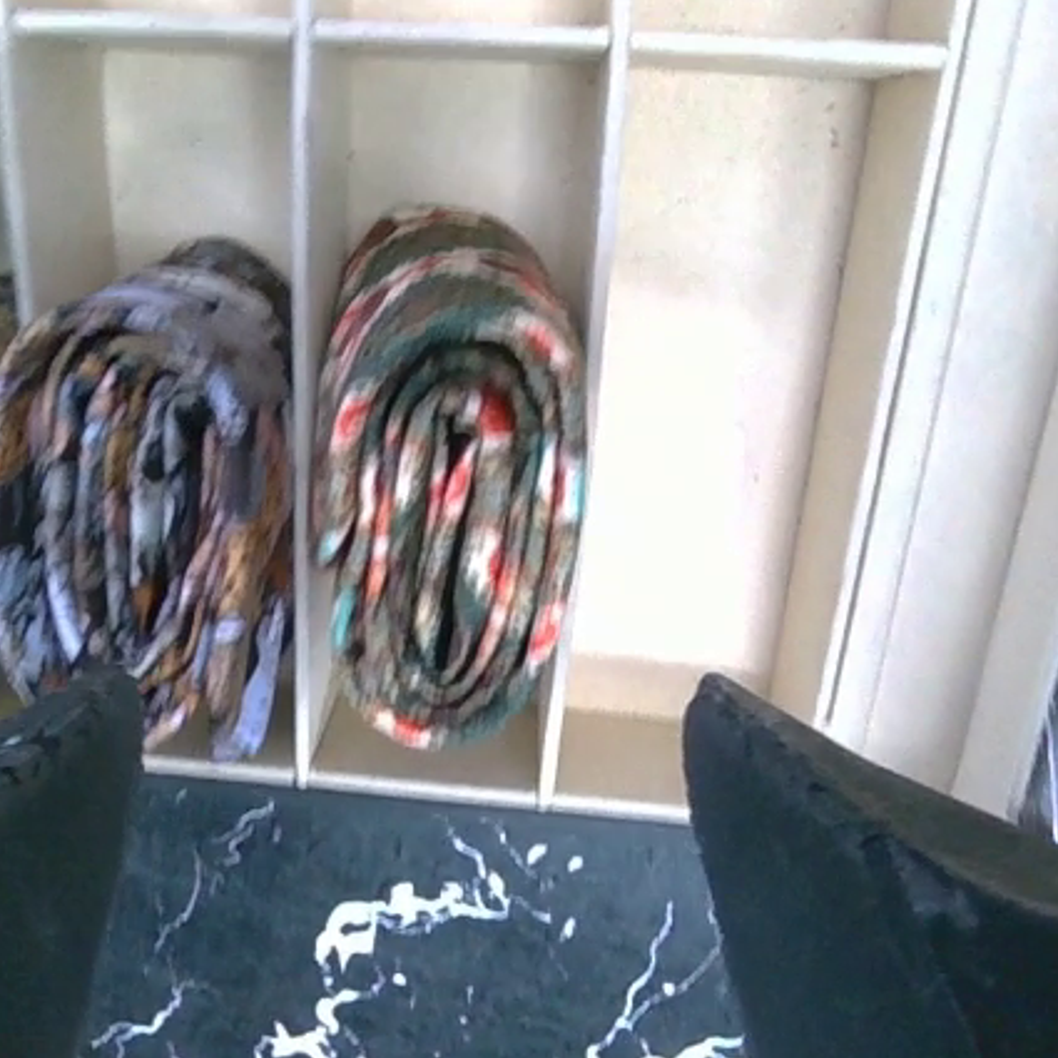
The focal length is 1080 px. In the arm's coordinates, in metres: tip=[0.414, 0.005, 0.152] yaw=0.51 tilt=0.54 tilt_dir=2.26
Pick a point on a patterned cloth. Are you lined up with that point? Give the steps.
Patterned cloth: at (449, 419)
Spot straight below the gripper: (450, 538)
Error right in the picture ≈ 0.000 m
Error up in the picture ≈ 0.024 m
Picture right, in the arm's axes = (cos(yaw), sin(yaw)) = (cos(0.51), sin(0.51)) = (0.873, 0.488)
Picture up, in the arm's axes = (-sin(yaw), cos(yaw)) = (-0.488, 0.873)
Move = error right × picture right + error up × picture up = 0.000 × (0.873, 0.488) + 0.024 × (-0.488, 0.873) = (-0.012, 0.021) m
Target = tip + move = (0.414, 0.005) + (-0.012, 0.021) = (0.402, 0.026) m
Distance to move = √((-0.012)² + 0.021²) = 0.024 m
Lined up (within 0.02 m)? 0.024 ≥ 0.02, so no
